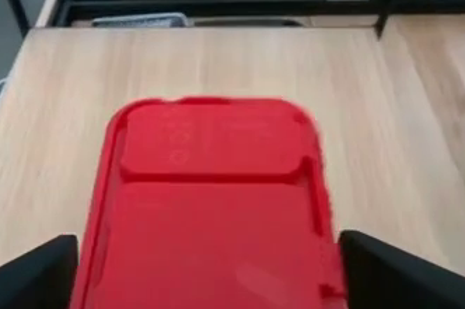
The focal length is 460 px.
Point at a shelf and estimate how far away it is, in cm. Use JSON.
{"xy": [380, 129], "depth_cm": 20.6}
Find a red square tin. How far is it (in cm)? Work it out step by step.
Pixel: (212, 248)
Edges: (83, 240), (339, 253)
Size in the image = √((339 - 83)² + (253 - 240)²) = 256 px
Actual size ≈ 4.8 cm
Distance from the camera = focal length · actual size / size in the image = 460 · 4.8 / 256 = 8.6 cm
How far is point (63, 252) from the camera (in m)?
0.091
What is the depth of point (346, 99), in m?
0.218
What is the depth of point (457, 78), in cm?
43.7
